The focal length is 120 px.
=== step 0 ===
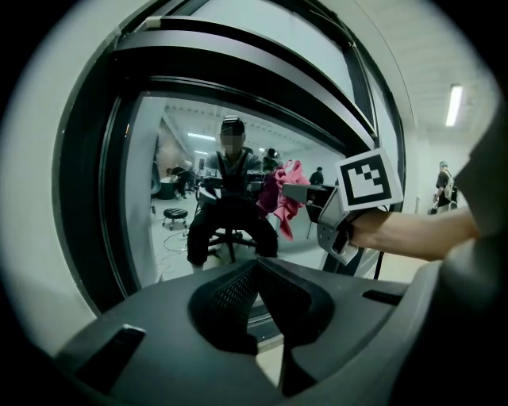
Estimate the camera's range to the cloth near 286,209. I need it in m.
about 0.242 meters
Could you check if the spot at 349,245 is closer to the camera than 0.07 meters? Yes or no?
no
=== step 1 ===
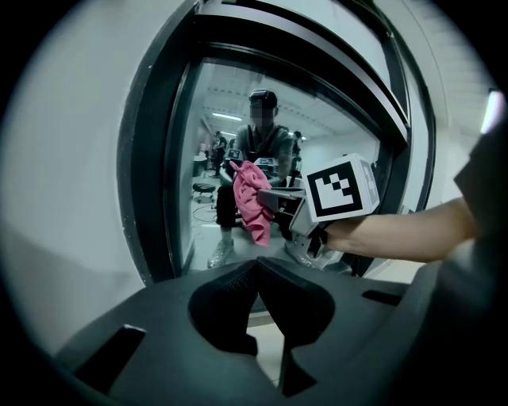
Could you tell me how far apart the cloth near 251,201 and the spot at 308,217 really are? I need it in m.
about 0.122 meters
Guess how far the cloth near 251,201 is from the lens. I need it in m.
about 0.244 meters
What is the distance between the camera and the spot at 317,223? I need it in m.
about 0.146 meters
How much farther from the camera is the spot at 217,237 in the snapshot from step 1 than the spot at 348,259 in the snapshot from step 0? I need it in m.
0.757 meters
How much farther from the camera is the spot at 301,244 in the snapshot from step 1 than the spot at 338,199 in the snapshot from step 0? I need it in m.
0.044 meters
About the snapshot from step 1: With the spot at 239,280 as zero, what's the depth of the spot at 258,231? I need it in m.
about 0.152 meters
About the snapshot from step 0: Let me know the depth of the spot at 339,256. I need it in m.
about 0.156 meters
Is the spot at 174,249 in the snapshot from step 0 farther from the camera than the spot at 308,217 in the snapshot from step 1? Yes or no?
yes
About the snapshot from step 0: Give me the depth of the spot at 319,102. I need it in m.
about 0.211 meters
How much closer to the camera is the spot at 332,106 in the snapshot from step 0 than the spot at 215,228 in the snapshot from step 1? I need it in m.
0.806 meters
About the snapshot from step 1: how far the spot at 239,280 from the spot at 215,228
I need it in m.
about 1.033 meters
